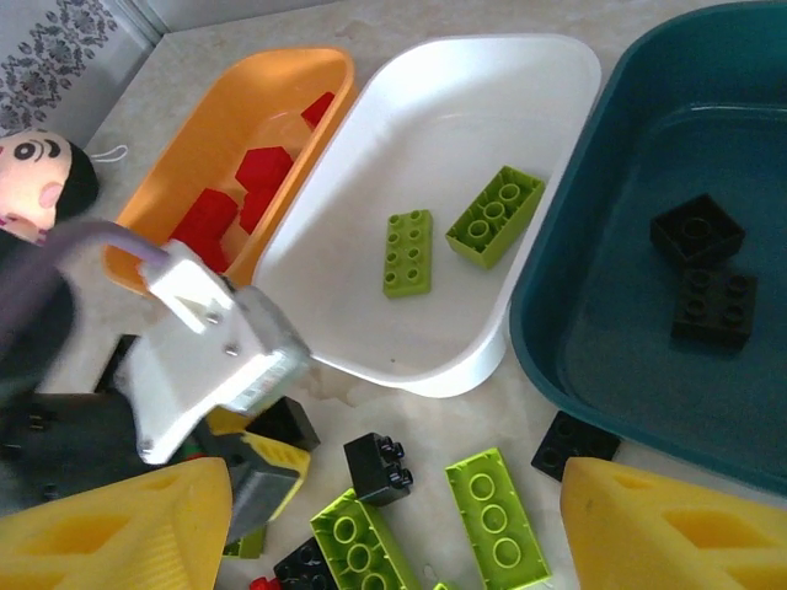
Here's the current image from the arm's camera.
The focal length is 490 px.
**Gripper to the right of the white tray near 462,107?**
no

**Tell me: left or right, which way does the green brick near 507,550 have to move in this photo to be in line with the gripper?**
left

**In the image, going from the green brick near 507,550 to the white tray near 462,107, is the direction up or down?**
up

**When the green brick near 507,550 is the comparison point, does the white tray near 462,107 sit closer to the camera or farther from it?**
farther

